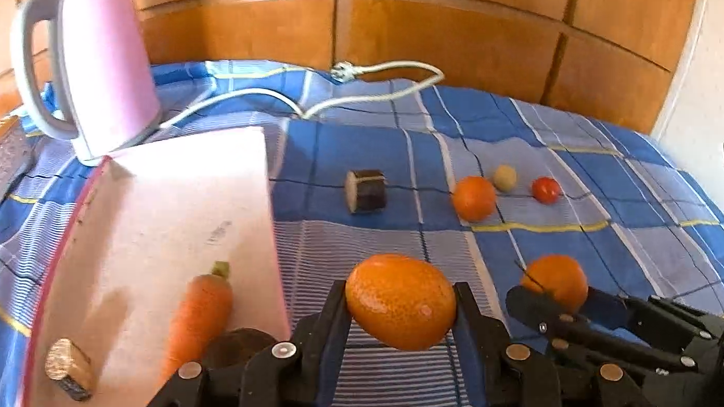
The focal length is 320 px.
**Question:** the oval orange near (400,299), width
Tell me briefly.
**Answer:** About 39 mm.

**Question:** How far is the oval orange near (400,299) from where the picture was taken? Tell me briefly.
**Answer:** Roughly 98 mm from the viewpoint.

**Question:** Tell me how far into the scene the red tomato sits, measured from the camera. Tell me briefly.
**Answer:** It's about 303 mm away.

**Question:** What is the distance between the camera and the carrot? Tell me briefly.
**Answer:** The depth is 139 mm.

